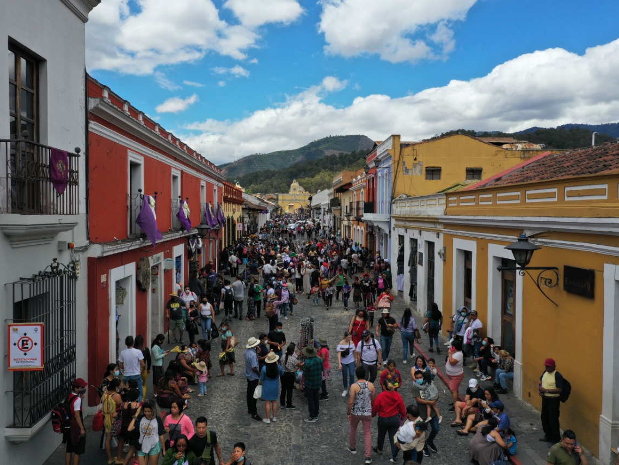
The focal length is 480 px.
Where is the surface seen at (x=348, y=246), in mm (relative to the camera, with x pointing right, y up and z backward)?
(2718, -946, -33257)

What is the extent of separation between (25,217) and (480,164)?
2080cm

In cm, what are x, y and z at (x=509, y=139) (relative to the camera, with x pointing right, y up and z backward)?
(1279, 596, -3083)

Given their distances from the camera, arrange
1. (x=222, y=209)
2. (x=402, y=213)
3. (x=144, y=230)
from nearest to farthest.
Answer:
(x=144, y=230)
(x=402, y=213)
(x=222, y=209)

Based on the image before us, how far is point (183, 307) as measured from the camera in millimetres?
13338

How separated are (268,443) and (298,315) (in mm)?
9283

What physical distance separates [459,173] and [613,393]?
17.4 m

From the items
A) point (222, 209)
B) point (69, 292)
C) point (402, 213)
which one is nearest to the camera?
point (69, 292)

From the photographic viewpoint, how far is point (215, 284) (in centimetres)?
1719

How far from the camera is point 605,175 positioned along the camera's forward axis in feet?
21.3

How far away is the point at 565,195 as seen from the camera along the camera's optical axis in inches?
299

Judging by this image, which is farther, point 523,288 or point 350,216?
point 350,216

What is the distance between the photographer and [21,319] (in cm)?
646

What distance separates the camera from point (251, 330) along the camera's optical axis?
14759 millimetres

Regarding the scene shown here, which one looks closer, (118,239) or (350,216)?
(118,239)

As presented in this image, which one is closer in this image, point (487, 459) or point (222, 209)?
point (487, 459)

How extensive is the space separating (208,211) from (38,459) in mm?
14403

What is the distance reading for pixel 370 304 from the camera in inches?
672

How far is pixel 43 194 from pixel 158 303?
288 inches

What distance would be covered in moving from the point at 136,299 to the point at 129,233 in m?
1.61

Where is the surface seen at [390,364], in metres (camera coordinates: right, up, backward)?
(1.30, -2.13, -7.72)

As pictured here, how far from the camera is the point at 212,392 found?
9865 mm

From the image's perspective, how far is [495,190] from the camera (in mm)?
10374
